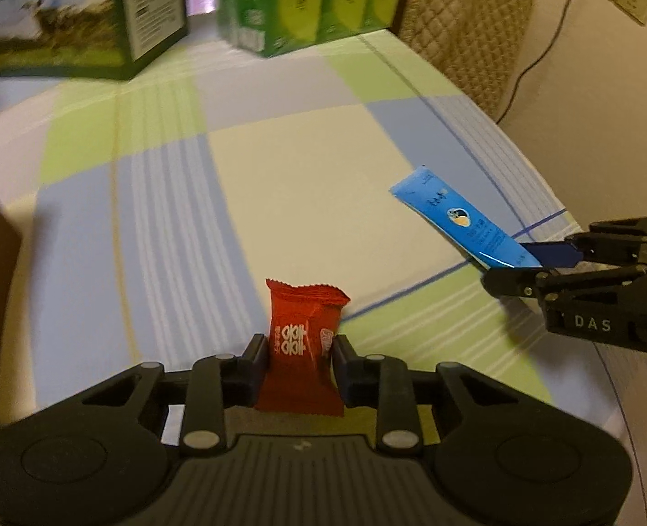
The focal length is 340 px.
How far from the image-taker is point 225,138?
9.47 inches

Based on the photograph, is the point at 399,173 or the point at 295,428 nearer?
the point at 295,428

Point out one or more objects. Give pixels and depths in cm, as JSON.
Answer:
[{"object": "red packet", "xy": [304, 335], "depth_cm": 14.3}]

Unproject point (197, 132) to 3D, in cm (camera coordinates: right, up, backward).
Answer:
(-9.8, 10.2, -23.9)

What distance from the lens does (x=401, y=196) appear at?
0.238 m

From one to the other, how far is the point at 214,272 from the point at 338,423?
0.352ft

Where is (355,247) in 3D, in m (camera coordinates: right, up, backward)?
(0.020, 0.010, -0.212)

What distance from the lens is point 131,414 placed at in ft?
0.204

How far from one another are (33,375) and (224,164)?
0.623 ft

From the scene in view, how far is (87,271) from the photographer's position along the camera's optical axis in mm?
171

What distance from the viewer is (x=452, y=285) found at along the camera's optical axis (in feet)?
0.693

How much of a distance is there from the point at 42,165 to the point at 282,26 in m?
0.266

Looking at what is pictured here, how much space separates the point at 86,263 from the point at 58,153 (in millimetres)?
124

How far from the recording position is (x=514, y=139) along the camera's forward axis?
0.754 m

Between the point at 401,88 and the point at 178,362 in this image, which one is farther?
the point at 401,88

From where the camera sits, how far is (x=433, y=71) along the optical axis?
359 millimetres

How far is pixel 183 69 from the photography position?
0.929 feet

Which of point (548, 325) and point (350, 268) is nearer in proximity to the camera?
point (548, 325)
